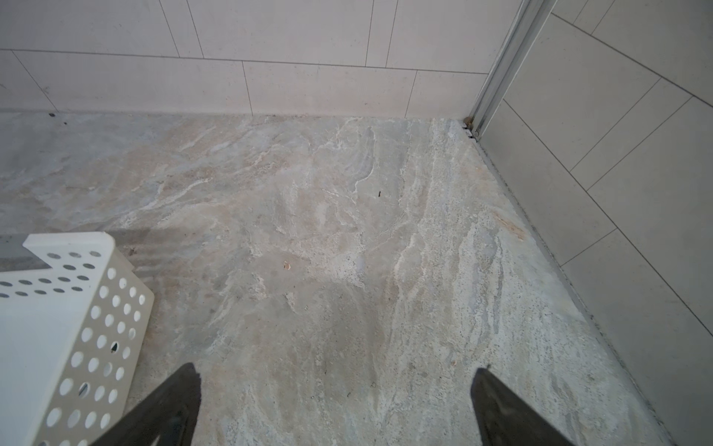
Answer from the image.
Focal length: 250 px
**Question:** How much distance separates the camera from the surface at [351, 229]?
**Answer:** Approx. 32.9 cm.

**Question:** How far is the surface at [493, 67] from where the picture was taken?
**Answer:** Approx. 46.8 cm.

**Question:** So how far away from us is the surface at [223, 202] in this picture?
**Answer:** Approx. 33.7 cm.

**Question:** From where the camera is, is the surface at [89, 86] the more distant one compared to the surface at [207, 208]?
**Answer:** Yes.

**Question:** Report the depth value at the surface at [439, 247].
**Answer:** Approx. 32.3 cm.

**Question:** How far is the surface at [536, 304] from me, looking through this camera?
**Answer:** Approx. 29.0 cm.

